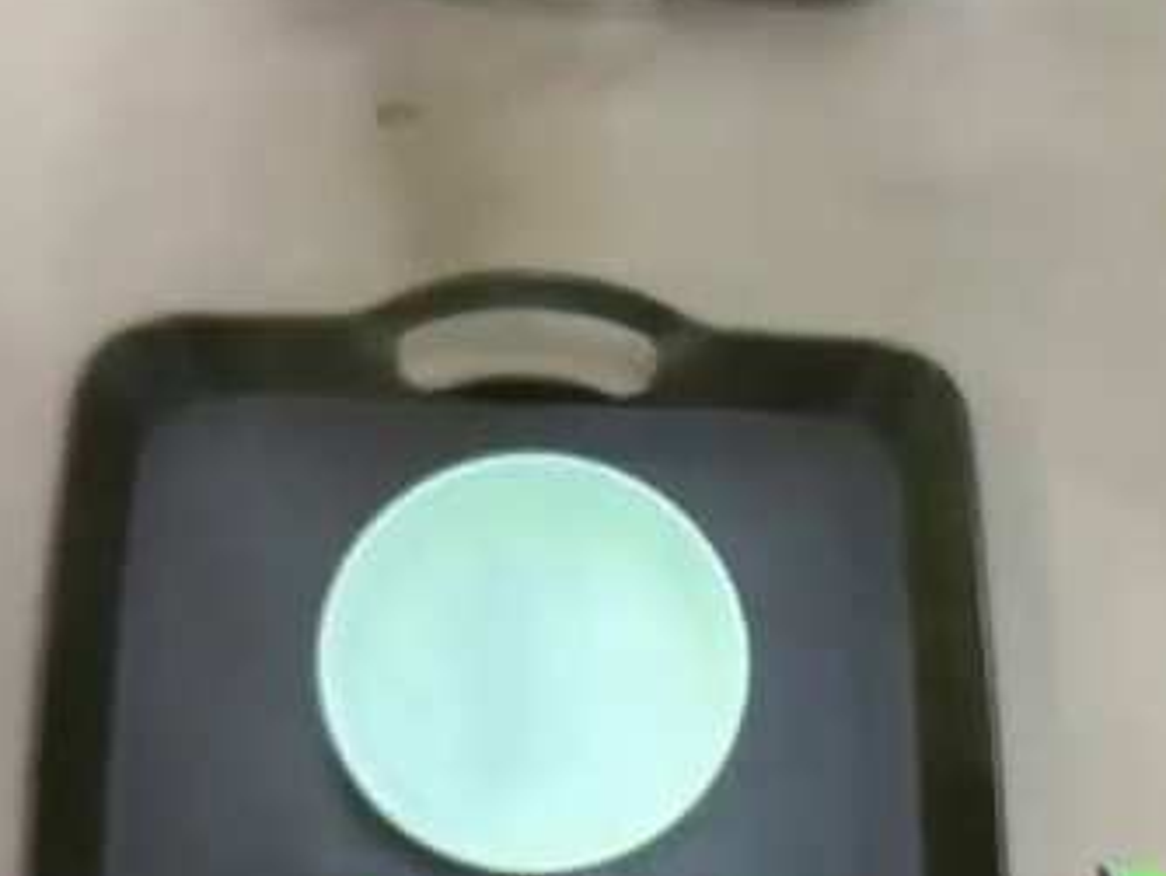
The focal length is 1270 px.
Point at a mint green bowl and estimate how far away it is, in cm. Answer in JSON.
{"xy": [535, 664], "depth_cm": 33.6}
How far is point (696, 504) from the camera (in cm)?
41.0
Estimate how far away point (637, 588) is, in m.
0.345
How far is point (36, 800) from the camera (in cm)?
32.9
